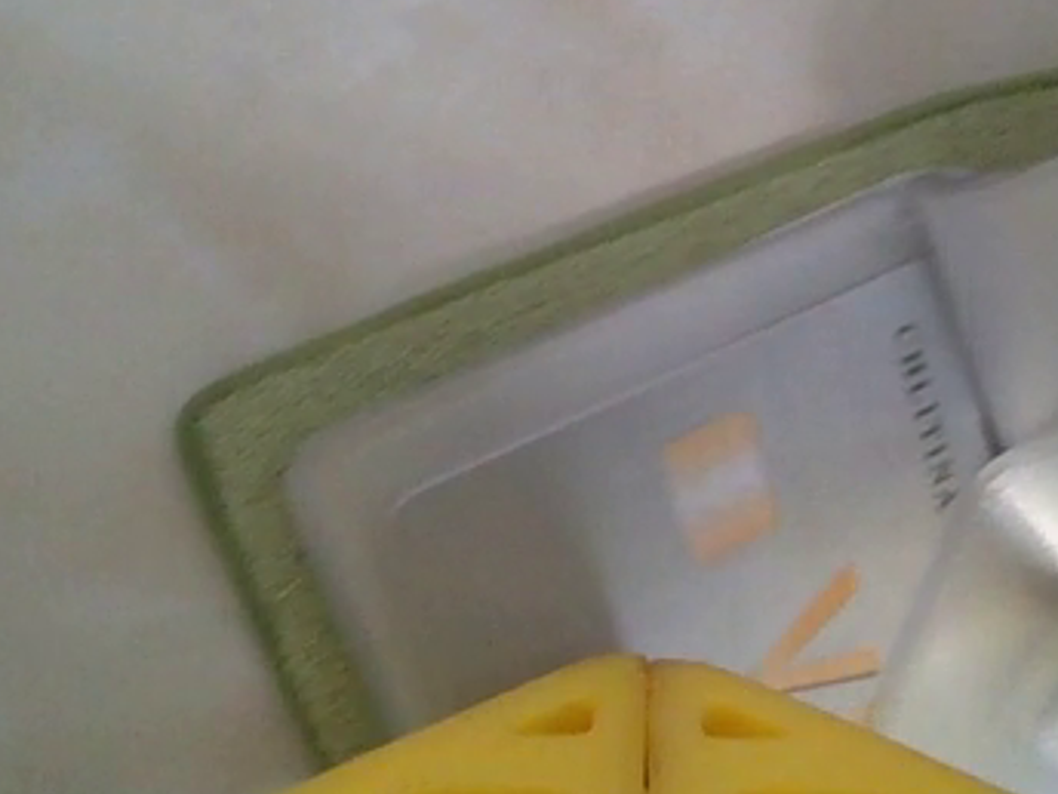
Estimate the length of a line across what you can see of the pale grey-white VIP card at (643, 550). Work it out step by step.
Physical size ~ 6.3 cm
Endpoints: (366, 673), (977, 403)
Size in pixels = sqrt((977 - 366)**2 + (673 - 403)**2) = 668 px
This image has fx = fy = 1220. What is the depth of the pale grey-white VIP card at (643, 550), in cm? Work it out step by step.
Distance = focal length * physical size / size in pixels = 1220 * 6.3 / 668 = 11.5 cm
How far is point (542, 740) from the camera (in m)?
0.076
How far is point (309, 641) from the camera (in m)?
0.095
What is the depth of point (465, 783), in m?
0.071
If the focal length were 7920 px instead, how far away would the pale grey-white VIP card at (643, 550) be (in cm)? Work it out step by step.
Distance = focal length * physical size / size in pixels = 7920 * 6.3 / 668 = 74.7 cm
